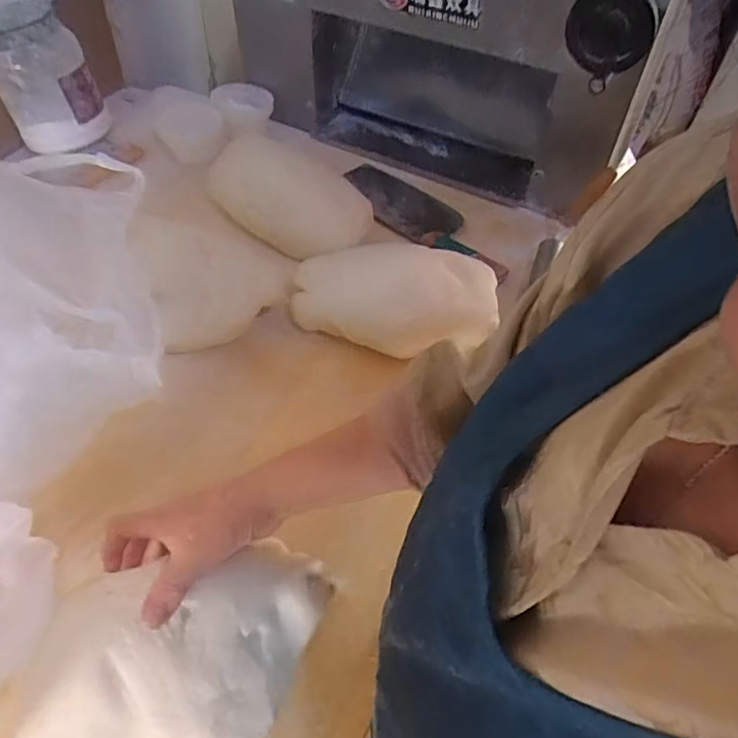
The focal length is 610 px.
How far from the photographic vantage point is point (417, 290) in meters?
0.66

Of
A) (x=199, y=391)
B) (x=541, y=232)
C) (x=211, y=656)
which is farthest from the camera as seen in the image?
(x=541, y=232)

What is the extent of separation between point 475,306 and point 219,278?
0.29m

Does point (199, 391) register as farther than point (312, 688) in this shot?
Yes

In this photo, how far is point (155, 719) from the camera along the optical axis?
396 mm

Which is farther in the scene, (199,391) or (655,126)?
(655,126)

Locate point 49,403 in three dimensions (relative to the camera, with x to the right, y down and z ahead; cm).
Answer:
(-25.4, 2.8, 48.5)

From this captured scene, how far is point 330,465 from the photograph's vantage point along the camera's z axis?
448 mm

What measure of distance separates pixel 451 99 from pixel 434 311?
1.013 ft

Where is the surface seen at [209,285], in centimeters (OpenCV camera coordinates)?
(-17.7, -9.3, 67.5)

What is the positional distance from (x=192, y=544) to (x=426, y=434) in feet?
0.58

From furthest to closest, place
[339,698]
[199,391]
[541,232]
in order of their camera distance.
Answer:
1. [541,232]
2. [199,391]
3. [339,698]

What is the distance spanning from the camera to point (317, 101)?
0.89 metres

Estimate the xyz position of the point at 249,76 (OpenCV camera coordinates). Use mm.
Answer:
(-239, -586, 1221)

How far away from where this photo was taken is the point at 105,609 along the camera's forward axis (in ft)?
1.38

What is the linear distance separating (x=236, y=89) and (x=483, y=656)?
0.95 meters

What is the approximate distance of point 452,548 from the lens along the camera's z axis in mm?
276

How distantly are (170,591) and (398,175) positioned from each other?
0.66 metres

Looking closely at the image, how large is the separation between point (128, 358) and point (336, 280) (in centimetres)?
25.5

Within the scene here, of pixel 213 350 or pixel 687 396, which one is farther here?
pixel 213 350

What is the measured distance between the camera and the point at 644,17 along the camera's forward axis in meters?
0.62

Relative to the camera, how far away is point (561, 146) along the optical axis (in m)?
0.83

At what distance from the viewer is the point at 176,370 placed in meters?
0.65
